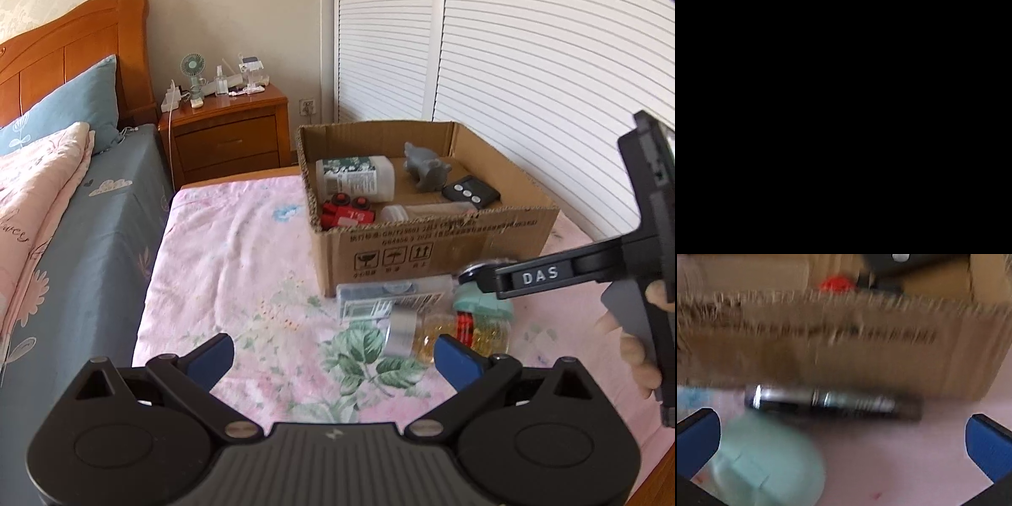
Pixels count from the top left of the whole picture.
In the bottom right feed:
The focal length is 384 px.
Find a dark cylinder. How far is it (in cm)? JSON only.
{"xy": [831, 400], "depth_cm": 17.2}
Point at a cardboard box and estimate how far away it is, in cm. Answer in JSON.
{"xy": [786, 333], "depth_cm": 16.1}
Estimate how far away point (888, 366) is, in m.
0.171
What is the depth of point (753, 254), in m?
0.255
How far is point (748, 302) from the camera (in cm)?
14.8
